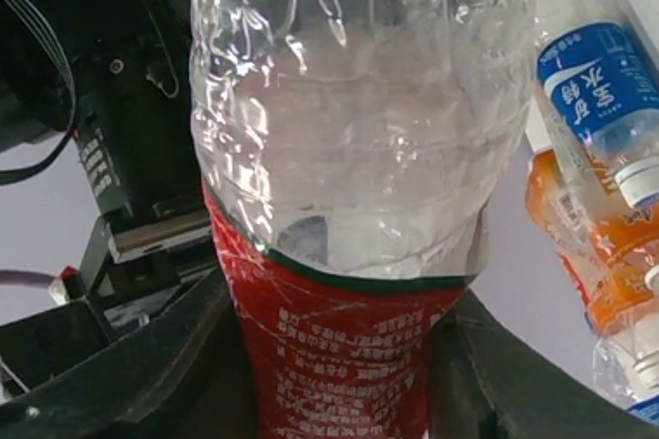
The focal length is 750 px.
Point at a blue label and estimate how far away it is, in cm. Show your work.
Pixel: (595, 72)
Edge pixels: (553, 104), (646, 58)
Size in pixels = √((646 - 553)² + (104 - 58)²) = 104 px
Physical size ≈ 6.4 cm
Distance = focal length · physical size / size in pixels = 750 · 6.4 / 104 = 46.2 cm
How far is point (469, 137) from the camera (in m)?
0.098
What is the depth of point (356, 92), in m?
0.092
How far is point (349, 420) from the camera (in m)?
0.122
